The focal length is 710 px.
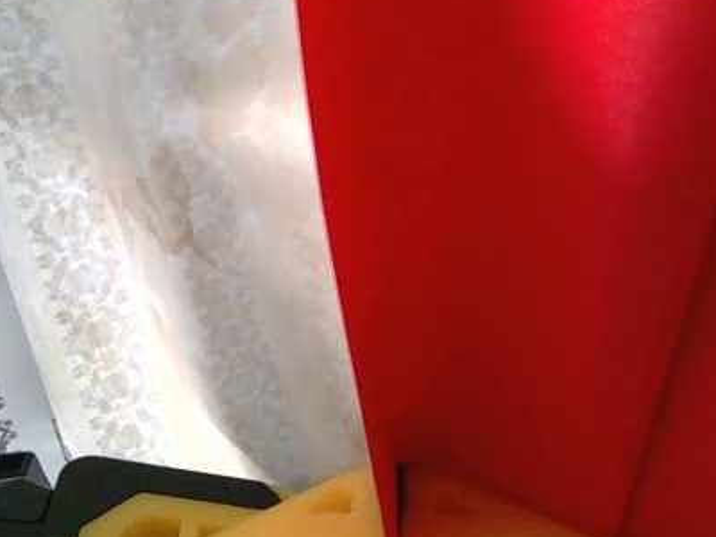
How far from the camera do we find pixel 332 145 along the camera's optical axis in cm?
7.0

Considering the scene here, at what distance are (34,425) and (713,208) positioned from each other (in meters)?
0.749

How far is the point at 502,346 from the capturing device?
2.81 inches

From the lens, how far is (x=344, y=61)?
0.066m

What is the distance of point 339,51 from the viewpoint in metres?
0.066

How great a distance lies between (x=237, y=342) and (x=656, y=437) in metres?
0.109

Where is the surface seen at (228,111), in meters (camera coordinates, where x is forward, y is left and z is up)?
(0.122, 0.022, 0.027)

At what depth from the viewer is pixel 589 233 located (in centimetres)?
6.1

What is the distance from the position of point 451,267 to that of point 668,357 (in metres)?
0.022

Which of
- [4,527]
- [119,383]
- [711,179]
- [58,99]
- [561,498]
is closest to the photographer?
[711,179]

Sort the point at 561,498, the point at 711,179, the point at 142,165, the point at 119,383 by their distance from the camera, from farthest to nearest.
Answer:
the point at 119,383, the point at 142,165, the point at 561,498, the point at 711,179

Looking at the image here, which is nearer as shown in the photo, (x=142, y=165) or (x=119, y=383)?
(x=142, y=165)

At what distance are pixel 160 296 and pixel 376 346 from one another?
0.457 ft

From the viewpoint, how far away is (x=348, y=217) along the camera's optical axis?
72 mm

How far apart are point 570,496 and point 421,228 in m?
0.032

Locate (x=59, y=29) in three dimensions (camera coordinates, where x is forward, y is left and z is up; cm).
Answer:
(20.0, 8.4, 6.8)

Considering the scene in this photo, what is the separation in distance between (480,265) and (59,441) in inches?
28.76

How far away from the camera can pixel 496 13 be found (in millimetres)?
59

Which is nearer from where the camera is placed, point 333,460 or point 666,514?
point 666,514

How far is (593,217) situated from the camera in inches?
2.36

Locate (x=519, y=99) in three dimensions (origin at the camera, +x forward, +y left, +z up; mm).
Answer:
(61, -14, 15)

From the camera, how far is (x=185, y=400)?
0.219 m

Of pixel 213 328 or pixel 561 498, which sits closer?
pixel 561 498
